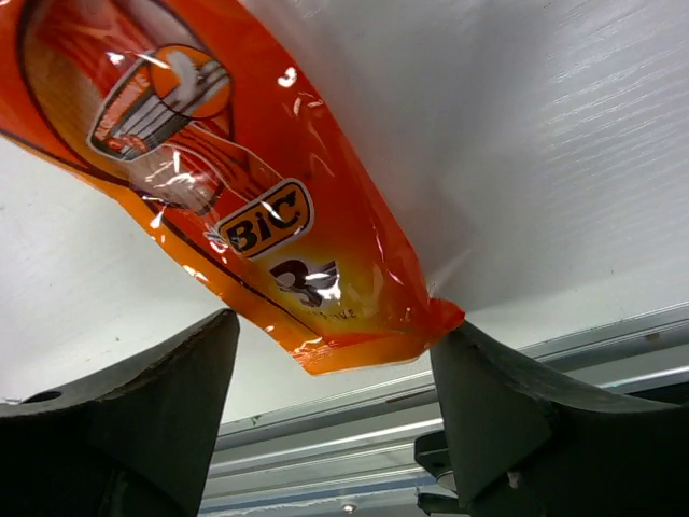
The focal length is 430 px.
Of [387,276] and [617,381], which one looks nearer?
[387,276]

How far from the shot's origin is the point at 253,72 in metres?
0.091

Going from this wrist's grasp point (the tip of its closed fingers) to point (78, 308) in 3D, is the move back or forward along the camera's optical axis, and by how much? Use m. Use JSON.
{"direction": "forward", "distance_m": 0.028}

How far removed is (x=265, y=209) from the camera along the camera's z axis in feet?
0.354

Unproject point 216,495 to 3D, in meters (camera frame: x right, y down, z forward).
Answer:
(-0.025, 0.045, 0.081)

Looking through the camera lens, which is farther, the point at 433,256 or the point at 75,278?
the point at 75,278

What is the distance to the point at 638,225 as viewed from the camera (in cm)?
12.1

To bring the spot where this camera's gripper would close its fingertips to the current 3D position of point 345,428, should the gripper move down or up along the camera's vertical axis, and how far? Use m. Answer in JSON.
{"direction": "down", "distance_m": 0.070}

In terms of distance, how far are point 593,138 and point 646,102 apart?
0.013 metres

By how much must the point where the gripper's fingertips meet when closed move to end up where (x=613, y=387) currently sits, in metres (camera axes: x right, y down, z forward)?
(0.108, 0.029, 0.013)

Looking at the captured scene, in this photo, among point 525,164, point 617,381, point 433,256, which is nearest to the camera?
point 525,164

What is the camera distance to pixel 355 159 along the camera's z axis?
0.347ft

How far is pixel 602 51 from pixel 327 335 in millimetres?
100

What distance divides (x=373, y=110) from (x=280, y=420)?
0.585 feet

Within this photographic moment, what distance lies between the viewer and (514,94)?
10.0cm

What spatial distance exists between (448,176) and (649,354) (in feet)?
0.363

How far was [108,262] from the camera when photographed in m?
0.155

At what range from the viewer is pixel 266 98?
0.094 meters

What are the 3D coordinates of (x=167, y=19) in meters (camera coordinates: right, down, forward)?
(-0.036, -0.048, 0.083)

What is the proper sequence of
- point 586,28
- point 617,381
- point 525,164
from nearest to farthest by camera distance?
point 586,28
point 525,164
point 617,381

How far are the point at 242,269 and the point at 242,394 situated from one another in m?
0.036

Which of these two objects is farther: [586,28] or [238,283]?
[238,283]

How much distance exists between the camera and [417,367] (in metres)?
0.091

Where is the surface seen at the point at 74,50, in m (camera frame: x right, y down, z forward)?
(-0.056, -0.044, 0.087)

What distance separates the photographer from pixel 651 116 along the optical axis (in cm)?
10.0

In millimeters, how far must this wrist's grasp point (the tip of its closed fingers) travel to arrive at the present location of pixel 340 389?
64

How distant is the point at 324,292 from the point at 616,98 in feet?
0.285
